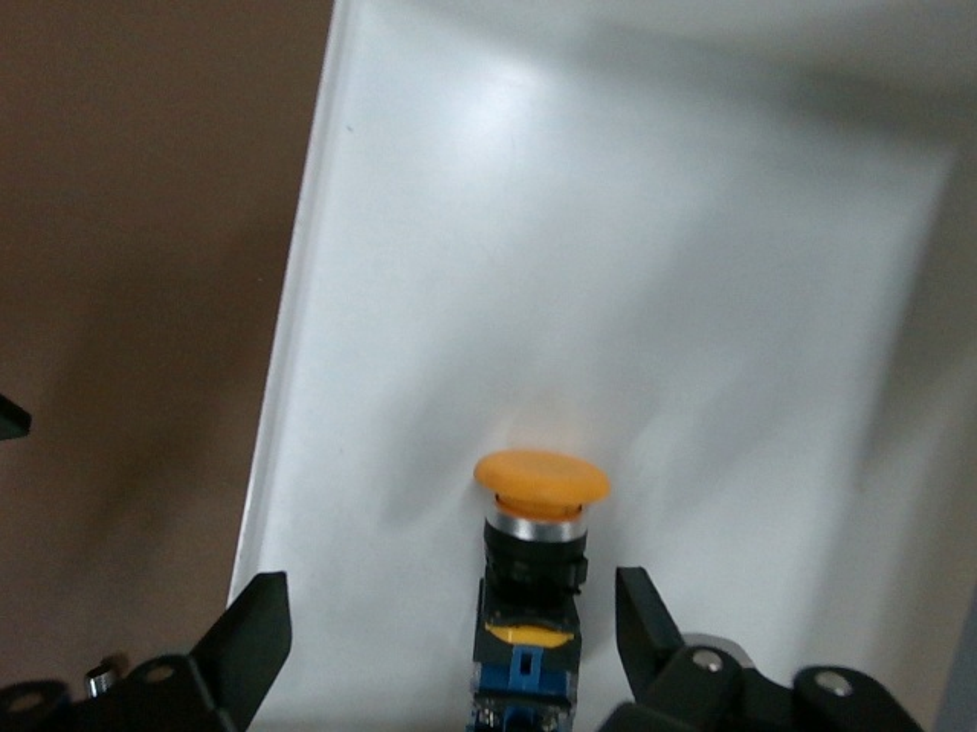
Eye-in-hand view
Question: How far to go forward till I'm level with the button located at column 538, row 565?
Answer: 25 mm

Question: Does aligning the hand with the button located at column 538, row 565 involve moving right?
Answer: Yes

